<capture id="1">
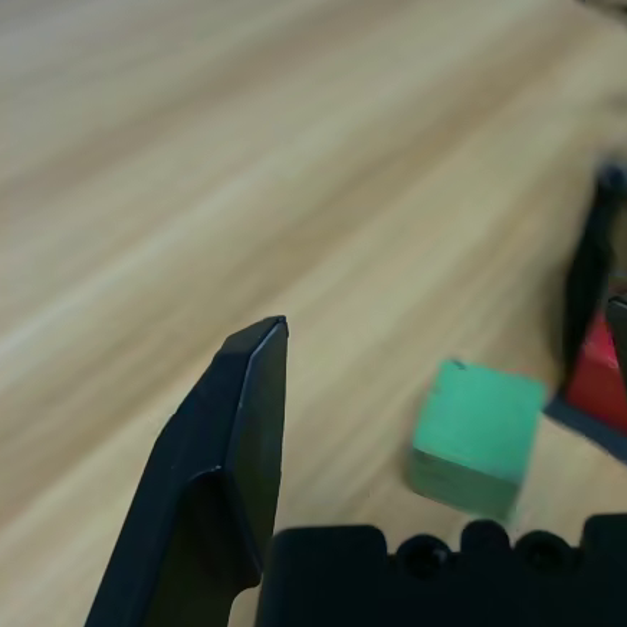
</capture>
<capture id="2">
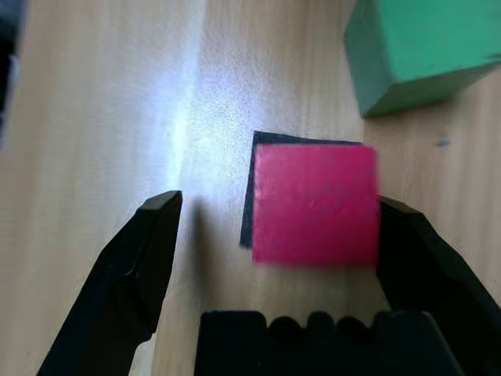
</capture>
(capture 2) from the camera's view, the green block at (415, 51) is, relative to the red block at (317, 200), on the right.
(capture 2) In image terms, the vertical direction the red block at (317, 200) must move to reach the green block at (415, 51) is up.
